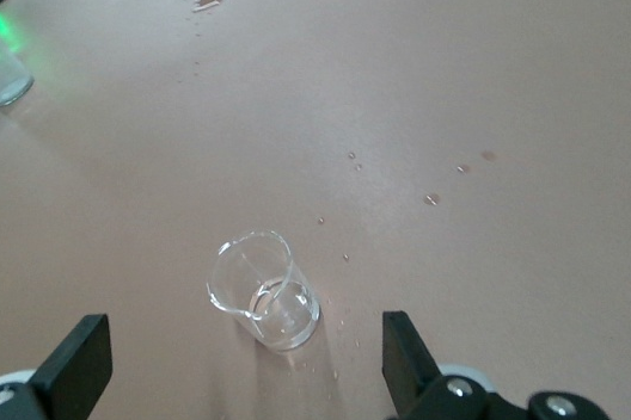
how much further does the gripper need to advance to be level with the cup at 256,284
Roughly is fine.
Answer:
14 centimeters
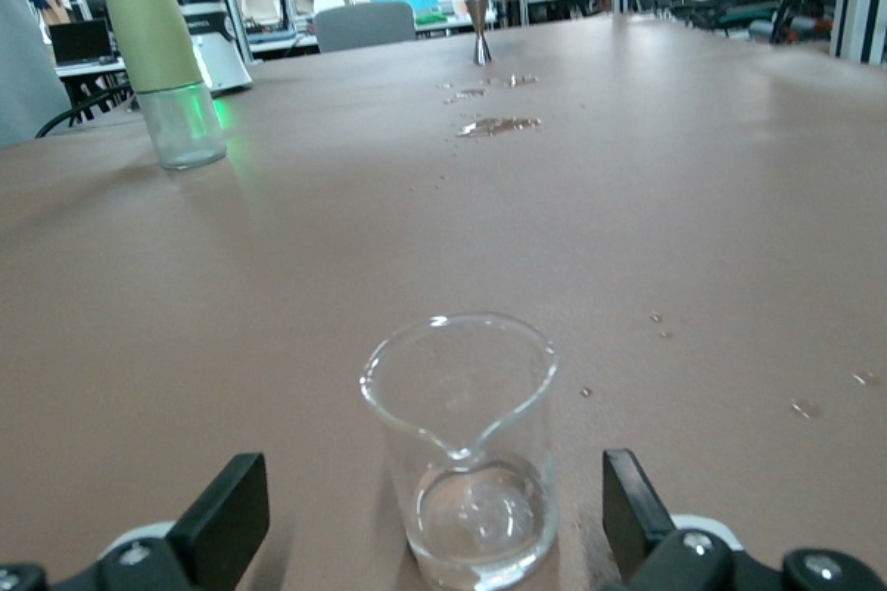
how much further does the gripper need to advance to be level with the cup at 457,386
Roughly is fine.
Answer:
7 centimeters
